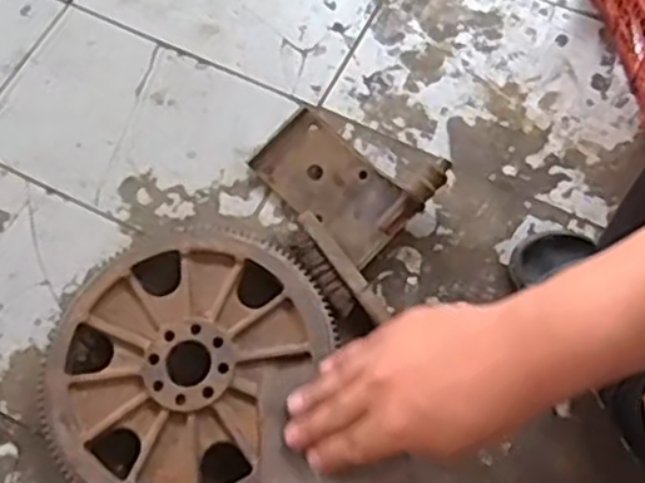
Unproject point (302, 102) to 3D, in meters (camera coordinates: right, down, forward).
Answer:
(-0.026, -0.179, 1.019)

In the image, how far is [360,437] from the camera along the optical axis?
501 millimetres

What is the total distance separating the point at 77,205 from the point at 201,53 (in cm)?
25.8

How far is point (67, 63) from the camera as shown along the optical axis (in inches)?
40.92

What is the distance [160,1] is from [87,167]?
0.259m

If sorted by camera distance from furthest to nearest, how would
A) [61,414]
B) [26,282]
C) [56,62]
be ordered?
1. [56,62]
2. [26,282]
3. [61,414]

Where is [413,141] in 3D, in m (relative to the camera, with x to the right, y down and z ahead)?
(0.114, -0.126, 0.993)

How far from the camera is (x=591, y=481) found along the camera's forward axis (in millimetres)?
834

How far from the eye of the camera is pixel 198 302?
88.9 cm

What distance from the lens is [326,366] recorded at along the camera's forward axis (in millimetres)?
548

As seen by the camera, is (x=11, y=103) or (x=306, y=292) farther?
(x=11, y=103)

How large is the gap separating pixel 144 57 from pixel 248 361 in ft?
1.445

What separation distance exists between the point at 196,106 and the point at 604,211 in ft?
1.711

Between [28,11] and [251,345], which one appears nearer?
[251,345]

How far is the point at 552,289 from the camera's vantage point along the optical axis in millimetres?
456

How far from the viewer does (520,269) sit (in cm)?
89.6

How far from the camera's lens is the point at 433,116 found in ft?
3.290

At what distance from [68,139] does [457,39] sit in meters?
0.520

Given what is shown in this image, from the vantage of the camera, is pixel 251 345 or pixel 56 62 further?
pixel 56 62

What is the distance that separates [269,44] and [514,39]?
12.70 inches

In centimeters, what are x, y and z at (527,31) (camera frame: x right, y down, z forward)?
(27.2, -27.7, 104.0)

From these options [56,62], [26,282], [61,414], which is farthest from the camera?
[56,62]

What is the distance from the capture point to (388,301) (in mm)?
918
